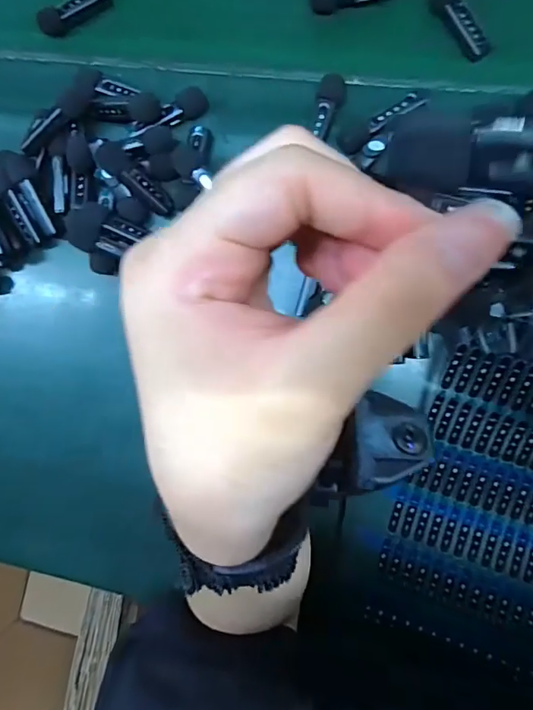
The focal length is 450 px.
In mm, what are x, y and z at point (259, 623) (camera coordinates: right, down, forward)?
(-5, 147, 273)

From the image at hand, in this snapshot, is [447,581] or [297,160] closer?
[297,160]

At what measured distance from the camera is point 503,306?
0.283m

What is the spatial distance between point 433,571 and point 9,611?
31.37 inches

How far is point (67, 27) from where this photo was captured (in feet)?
1.140

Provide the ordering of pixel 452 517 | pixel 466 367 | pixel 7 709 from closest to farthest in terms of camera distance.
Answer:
1. pixel 466 367
2. pixel 452 517
3. pixel 7 709

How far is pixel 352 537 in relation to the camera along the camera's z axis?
333 millimetres

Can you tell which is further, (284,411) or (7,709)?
(7,709)

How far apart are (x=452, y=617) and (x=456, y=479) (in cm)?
9.3

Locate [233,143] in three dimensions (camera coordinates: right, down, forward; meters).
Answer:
(-0.026, -0.167, 0.332)

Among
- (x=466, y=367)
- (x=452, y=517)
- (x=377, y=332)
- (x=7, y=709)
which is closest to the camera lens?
(x=377, y=332)

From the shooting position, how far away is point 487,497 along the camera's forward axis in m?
0.322

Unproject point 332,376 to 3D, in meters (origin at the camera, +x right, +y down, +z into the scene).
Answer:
(0.013, 0.003, 0.089)

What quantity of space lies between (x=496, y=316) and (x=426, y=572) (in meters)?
0.180

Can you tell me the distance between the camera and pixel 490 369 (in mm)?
292

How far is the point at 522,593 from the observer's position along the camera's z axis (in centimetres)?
32.6

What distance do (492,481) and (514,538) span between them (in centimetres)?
4.1

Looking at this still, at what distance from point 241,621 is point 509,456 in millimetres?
197

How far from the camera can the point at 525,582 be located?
1.064 ft

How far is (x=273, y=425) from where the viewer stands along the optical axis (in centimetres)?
9.2

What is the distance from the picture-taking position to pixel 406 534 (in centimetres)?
33.2

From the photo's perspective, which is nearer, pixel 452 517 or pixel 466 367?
pixel 466 367

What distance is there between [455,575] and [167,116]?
15.18 inches
